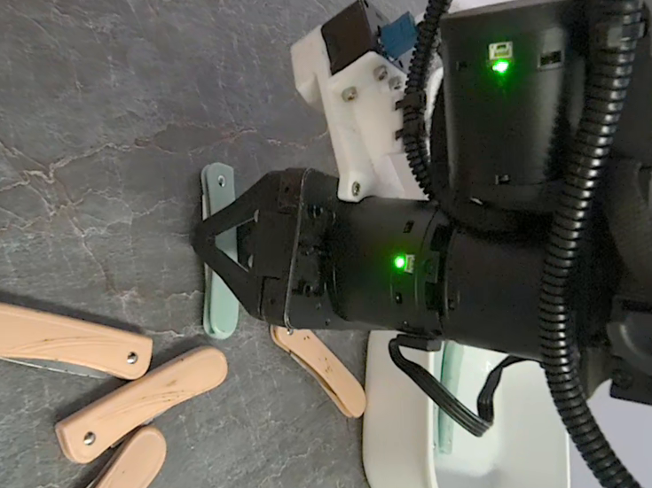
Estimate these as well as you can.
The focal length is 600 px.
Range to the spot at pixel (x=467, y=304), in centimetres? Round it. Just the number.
20
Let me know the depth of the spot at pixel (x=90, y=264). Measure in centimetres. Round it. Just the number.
29
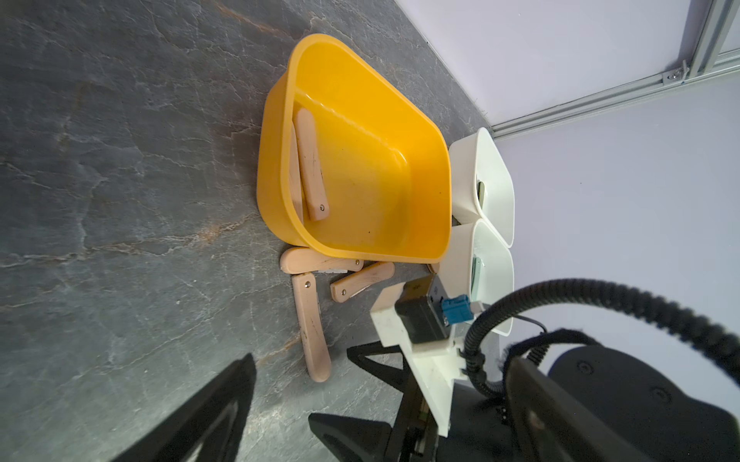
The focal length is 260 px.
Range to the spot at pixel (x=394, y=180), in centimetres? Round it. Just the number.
37
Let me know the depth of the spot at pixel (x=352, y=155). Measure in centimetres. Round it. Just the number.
31
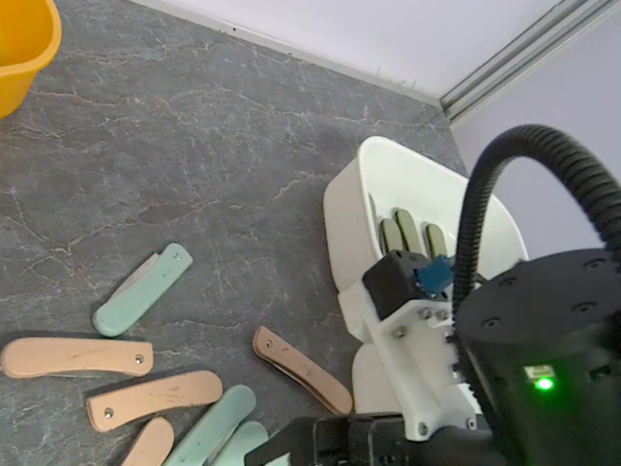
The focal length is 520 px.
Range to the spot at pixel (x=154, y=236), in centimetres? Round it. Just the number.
39
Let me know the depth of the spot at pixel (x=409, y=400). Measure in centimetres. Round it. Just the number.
25
